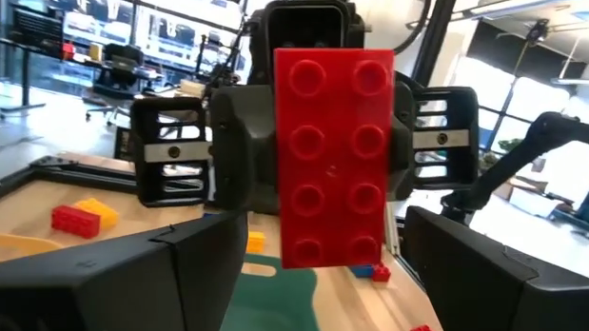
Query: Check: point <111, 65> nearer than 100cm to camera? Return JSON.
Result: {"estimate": false}
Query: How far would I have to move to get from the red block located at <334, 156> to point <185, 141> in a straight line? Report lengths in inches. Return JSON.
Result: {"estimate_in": 4.1}
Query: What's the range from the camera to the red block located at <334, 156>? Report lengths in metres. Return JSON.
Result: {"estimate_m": 0.092}
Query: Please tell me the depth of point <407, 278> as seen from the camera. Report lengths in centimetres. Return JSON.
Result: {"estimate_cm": 59.0}
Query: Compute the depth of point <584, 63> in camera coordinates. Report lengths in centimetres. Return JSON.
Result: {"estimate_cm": 454.2}
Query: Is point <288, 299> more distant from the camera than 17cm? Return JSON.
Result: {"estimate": true}
